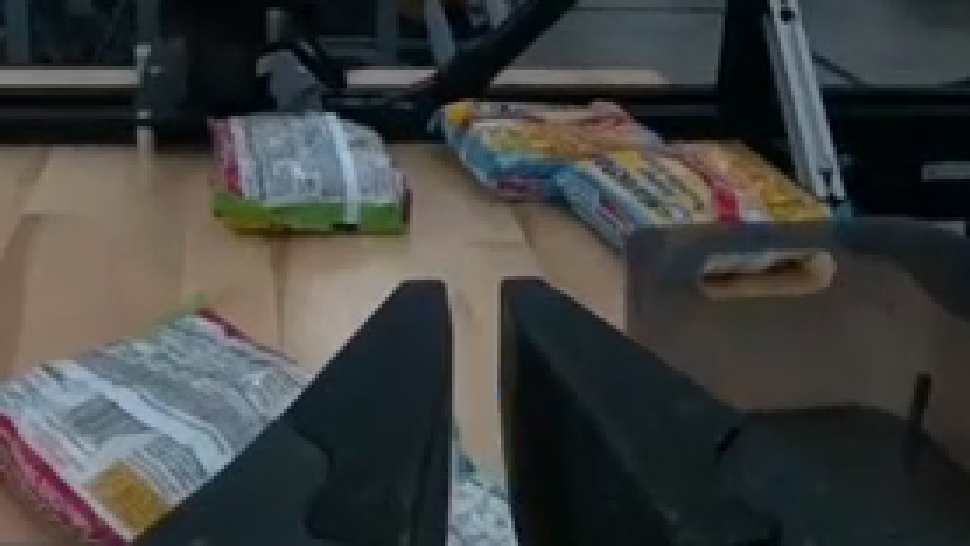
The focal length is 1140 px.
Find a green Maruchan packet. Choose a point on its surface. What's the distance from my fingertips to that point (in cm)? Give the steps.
Where the fingertips would meet: at (494, 342), depth ≈ 11.0 cm
Green Maruchan packet: at (306, 180), depth ≈ 63.5 cm
Forward = object depth - fingertip depth = 63.5 - 11.0 = 52.5 cm
Right of the fingertips ≈ -5.6 cm
Down from the fingertips ≈ 0.1 cm
Distance = √(forward² + right² + down²) = √(52.5² + (-5.6)² + 0.1²) = 52.8 cm
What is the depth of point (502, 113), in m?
0.75
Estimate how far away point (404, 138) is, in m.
0.79
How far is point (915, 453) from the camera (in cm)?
44.2
